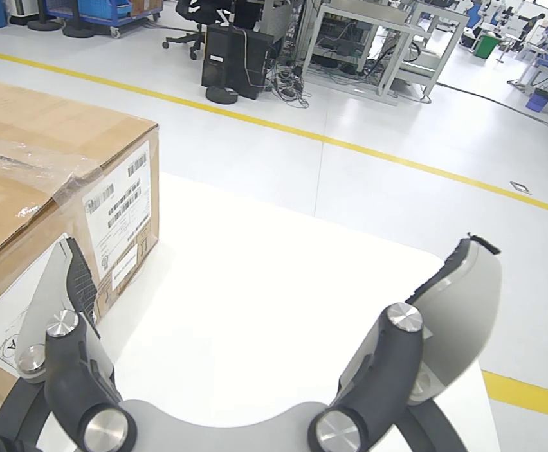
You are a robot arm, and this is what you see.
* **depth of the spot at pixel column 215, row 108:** 209.9 centimetres
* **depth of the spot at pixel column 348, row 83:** 313.0 centimetres
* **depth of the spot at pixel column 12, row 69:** 194.7 centimetres
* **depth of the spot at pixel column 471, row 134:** 275.6 centimetres
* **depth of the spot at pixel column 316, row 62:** 338.7 centimetres
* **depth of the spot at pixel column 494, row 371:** 117.2 centimetres
